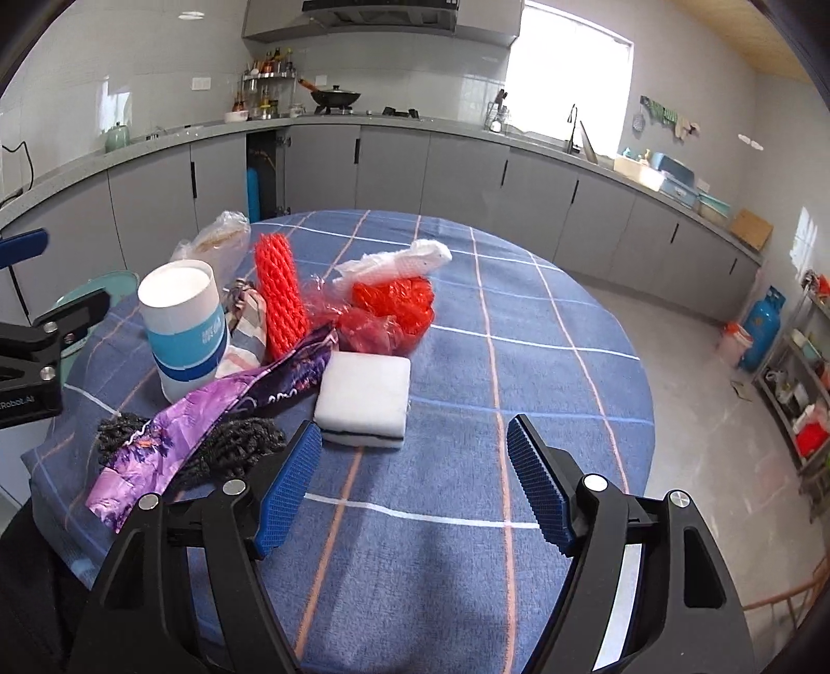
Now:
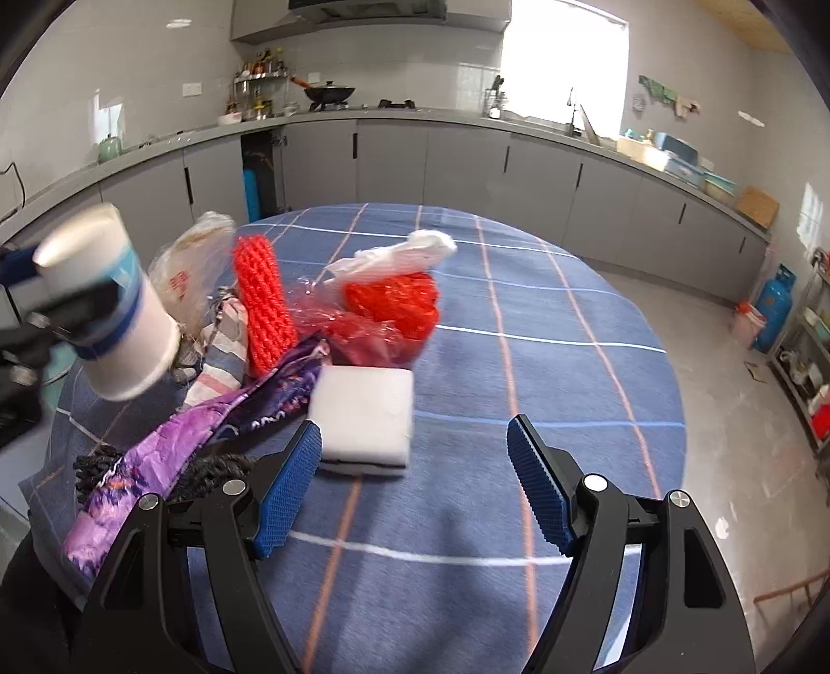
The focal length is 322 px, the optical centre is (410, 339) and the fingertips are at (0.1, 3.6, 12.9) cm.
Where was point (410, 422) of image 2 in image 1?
[406, 404]
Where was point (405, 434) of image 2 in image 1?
[403, 413]
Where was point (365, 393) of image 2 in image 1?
[369, 376]
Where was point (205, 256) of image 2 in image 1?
[222, 250]
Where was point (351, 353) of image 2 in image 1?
[357, 342]
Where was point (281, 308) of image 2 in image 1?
[297, 300]
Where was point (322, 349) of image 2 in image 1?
[333, 337]
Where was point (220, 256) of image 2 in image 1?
[237, 251]
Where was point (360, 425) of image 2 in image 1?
[363, 404]
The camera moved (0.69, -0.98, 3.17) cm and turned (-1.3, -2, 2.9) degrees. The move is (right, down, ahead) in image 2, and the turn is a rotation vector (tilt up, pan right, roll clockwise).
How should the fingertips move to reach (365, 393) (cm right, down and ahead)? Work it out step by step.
Same point in image 1: (369, 376)
Lens distortion: small
With the camera's turn undone = (369, 376) rotated by (1.3, 2, -2.9) degrees = (382, 370)
Parallax in y = 370 - 393 = -23 px
Pixels from centre = 370 - 339 = 31 px
Depth = (focal length * move down - pixels from centre * move ahead) / parallax = (322 * (-0.98) - 31 * 3.17) / (-23) = (-315.56 - 98.27) / (-23) = -413.83 / (-23) = 18.0 cm
Right of the camera = (x - centre x) * depth / focal length = (365 - 410) * 18.0 / 322 = -2.5 cm
Down from the camera = (y - centre y) * depth / focal length = (393 - 339) * 18.0 / 322 = 3.0 cm
From the fingertips = (right, down, depth) - fingertips = (-2.5, 3.0, 18.0) - (0.1, 3.6, 12.9) = (-2.6, -0.6, 5.1) cm
Would closing now pinch that exact spot? no
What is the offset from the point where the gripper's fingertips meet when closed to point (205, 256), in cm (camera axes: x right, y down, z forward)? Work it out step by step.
Same point in image 1: (222, 250)
Lens distortion: too large to triangulate
Depth: about 16.8 cm
Right of the camera: about -13.0 cm
Down from the camera: about -5.3 cm
From the fingertips = (right, down, depth) - fingertips = (-13.0, -5.3, 16.8) - (0.1, 3.6, 12.9) = (-13.1, -8.9, 3.9) cm
Would closing now pinch that exact spot? no
